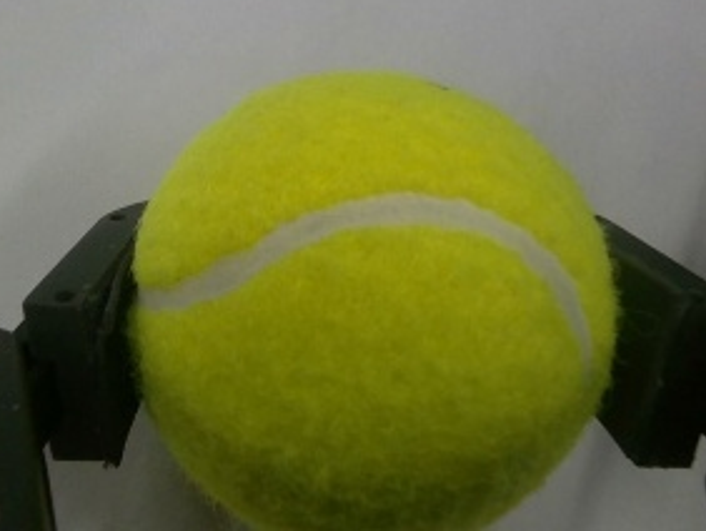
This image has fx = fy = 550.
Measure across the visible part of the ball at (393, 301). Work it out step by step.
Actual size ≈ 6.3 cm
Edge pixels: (136, 301), (617, 301)
Apparent size = 617 - 136 = 481 px
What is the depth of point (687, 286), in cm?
7.4
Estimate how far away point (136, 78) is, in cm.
12.0
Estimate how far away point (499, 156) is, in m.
0.07
